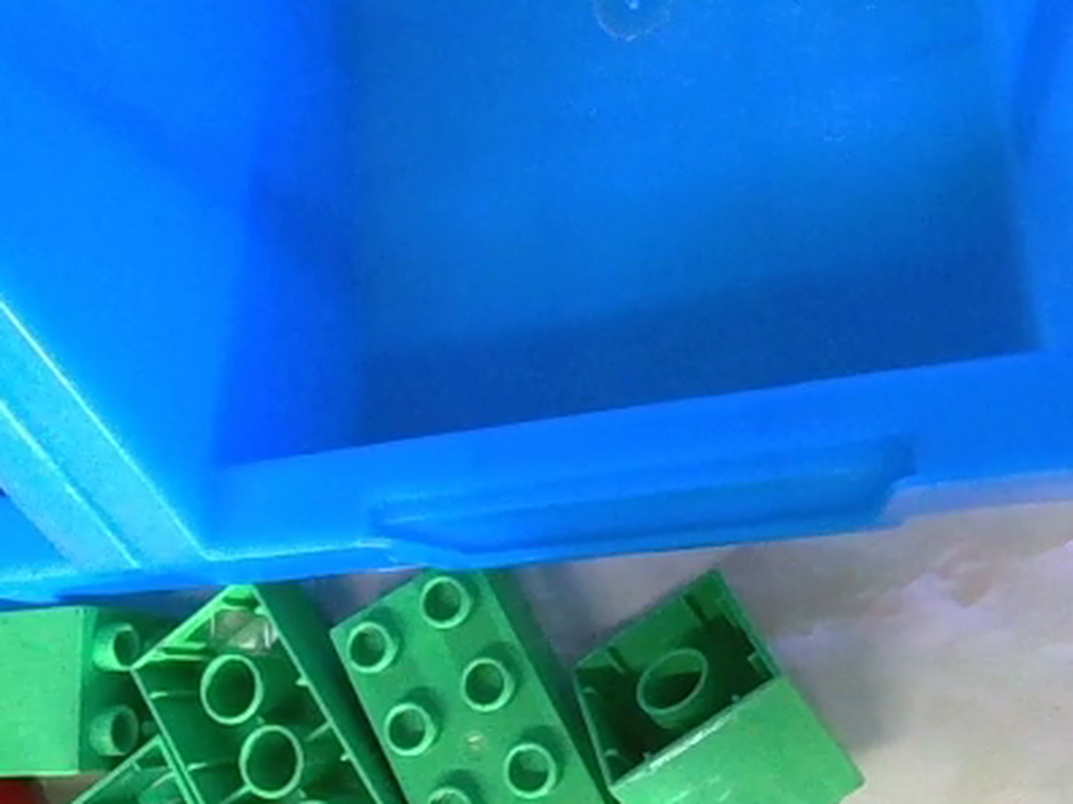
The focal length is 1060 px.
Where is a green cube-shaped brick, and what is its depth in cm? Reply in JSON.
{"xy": [28, 694], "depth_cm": 20.1}
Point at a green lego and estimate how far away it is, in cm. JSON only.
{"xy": [716, 753], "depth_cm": 15.8}
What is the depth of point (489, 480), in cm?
15.1
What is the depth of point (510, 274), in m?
0.21
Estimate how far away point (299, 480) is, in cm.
16.2
